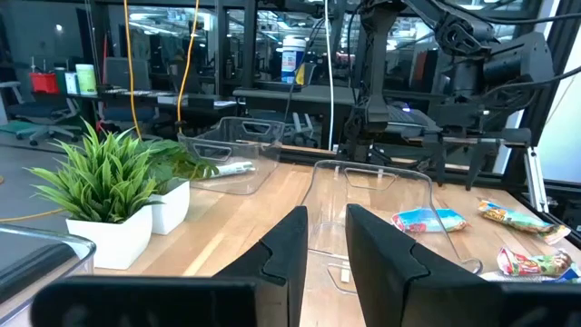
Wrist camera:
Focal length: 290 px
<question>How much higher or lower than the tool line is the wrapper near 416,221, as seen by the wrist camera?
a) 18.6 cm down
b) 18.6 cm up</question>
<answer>a</answer>
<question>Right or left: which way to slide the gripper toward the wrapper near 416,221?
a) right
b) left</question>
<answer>a</answer>
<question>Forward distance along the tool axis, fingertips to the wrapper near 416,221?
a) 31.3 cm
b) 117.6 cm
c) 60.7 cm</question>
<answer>a</answer>
